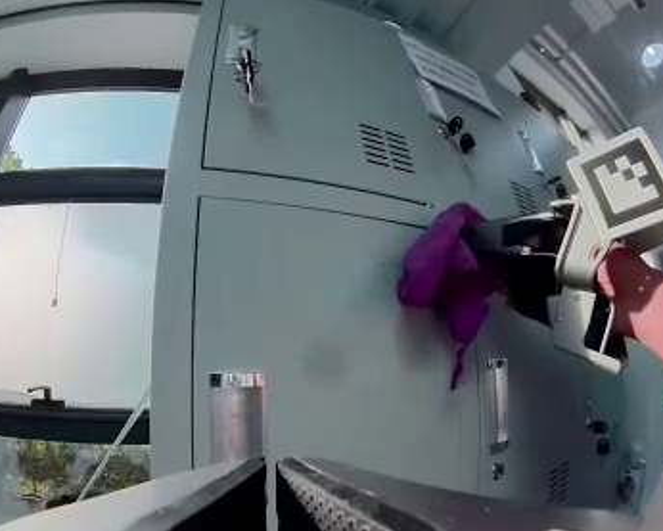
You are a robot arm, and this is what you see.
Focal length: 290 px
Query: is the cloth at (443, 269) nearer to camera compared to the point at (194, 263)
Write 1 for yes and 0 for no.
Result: 0
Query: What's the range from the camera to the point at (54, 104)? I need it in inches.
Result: 36.2
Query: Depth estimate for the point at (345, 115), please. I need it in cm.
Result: 34.5
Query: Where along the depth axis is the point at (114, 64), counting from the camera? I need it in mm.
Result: 1023
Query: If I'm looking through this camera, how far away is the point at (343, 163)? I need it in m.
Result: 0.312
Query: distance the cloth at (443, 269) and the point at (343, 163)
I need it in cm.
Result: 14.7
